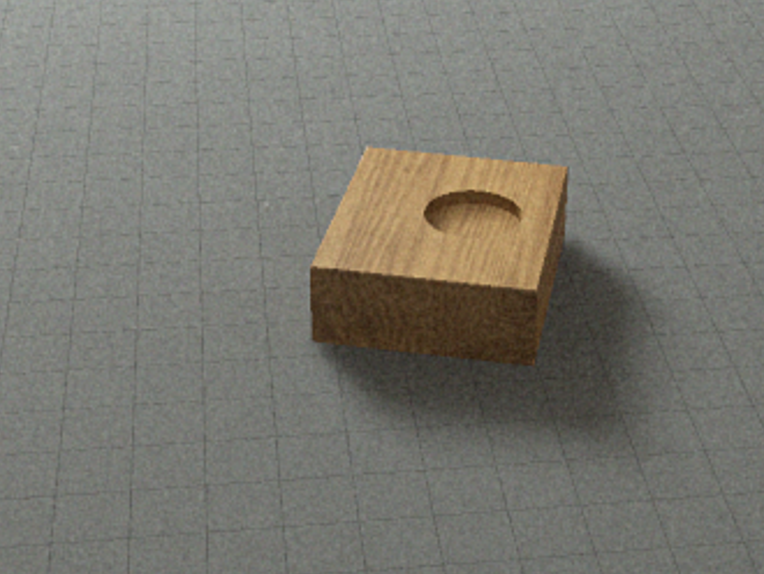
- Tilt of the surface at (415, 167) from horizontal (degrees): 0
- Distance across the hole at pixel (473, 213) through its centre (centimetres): 3.2
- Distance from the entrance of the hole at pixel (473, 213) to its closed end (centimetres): 0.5
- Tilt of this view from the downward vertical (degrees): 58
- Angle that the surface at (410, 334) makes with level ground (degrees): 90
